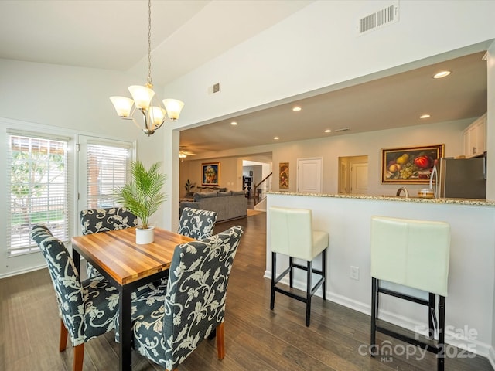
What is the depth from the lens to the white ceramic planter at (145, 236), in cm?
176.8
